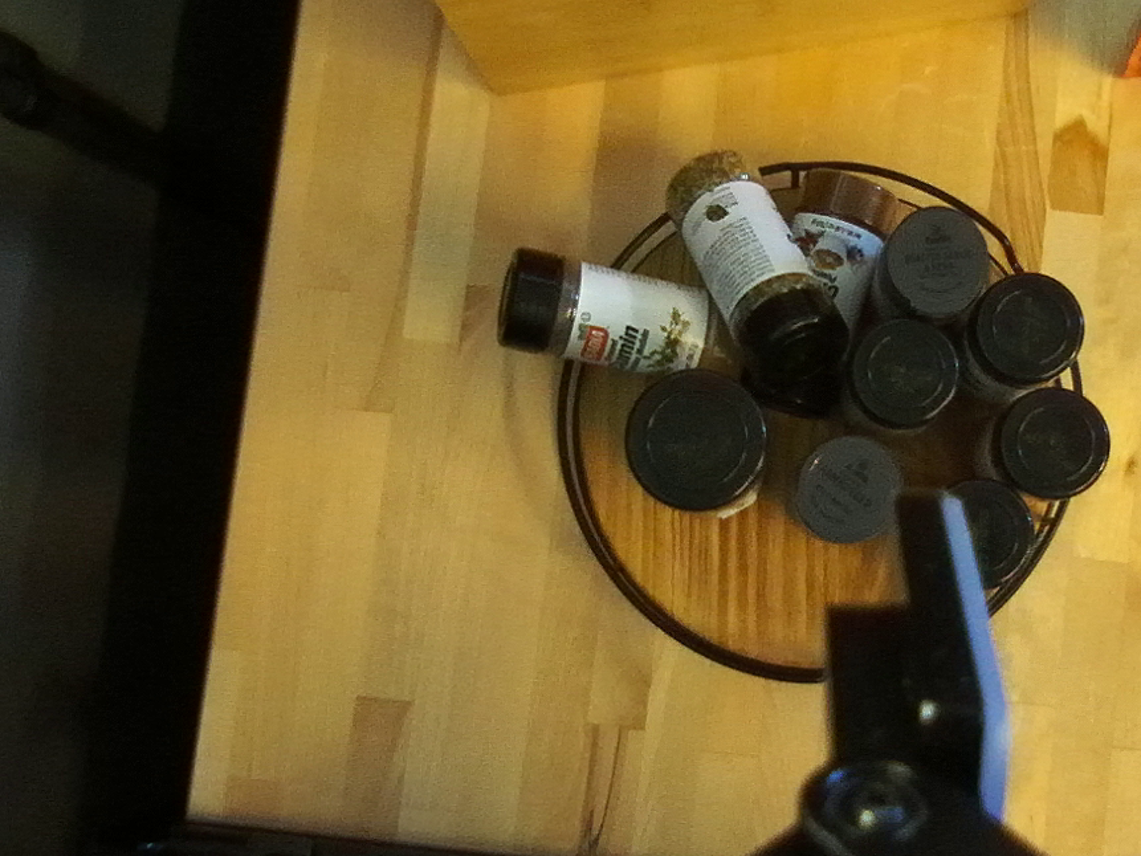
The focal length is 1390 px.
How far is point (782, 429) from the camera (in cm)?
63.2
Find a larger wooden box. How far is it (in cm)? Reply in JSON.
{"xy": [565, 25], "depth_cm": 62.5}
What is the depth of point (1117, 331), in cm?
68.5
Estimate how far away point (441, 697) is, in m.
0.674
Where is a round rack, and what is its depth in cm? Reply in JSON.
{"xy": [724, 577], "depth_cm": 66.3}
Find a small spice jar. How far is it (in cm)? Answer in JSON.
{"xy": [1042, 457], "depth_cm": 54.6}
